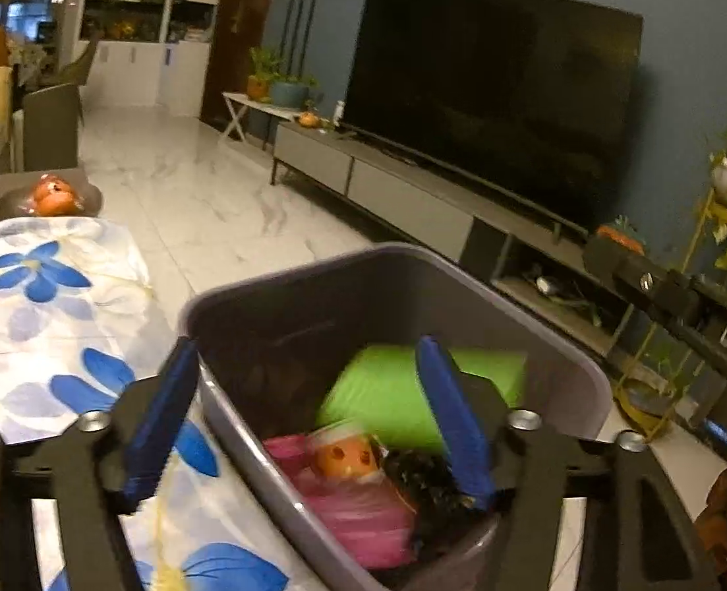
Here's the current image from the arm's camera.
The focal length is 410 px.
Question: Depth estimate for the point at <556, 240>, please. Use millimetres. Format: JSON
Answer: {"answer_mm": 1300}

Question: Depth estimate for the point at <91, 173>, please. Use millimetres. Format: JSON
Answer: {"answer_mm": 1851}

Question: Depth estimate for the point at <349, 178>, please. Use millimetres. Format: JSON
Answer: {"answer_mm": 1784}

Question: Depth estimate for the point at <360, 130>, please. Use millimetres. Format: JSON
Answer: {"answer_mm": 2001}

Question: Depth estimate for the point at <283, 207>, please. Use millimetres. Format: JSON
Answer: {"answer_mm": 2018}

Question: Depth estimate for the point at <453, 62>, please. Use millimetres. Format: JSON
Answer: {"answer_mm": 1516}

